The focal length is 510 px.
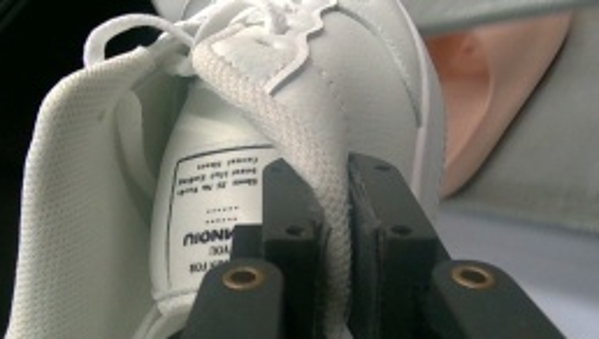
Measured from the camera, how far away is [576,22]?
0.439m

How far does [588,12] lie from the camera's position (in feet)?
1.433

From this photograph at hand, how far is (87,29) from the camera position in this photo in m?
1.227

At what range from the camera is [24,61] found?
1.138 meters

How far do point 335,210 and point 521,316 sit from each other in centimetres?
4.0

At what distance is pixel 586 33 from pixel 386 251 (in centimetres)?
43.2

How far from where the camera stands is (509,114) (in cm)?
40.8

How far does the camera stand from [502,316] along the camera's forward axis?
63mm

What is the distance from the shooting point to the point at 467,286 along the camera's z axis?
0.069m

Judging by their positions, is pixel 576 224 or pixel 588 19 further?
pixel 588 19

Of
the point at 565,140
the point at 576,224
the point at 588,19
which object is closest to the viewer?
the point at 576,224

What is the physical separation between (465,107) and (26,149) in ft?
3.565

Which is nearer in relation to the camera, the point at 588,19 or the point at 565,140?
the point at 565,140

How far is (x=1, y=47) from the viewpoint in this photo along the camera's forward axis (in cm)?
110.0

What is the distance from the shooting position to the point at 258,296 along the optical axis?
6.8cm

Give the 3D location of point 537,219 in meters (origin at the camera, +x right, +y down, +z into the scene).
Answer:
(0.165, 0.035, 0.355)

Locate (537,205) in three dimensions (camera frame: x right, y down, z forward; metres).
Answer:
(0.168, 0.025, 0.361)

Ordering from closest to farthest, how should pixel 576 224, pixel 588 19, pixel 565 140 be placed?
pixel 576 224
pixel 565 140
pixel 588 19

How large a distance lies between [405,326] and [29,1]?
4.201ft

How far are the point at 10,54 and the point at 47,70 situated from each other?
0.285 ft

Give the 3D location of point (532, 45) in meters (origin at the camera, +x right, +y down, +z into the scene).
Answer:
(0.189, -0.101, 0.413)
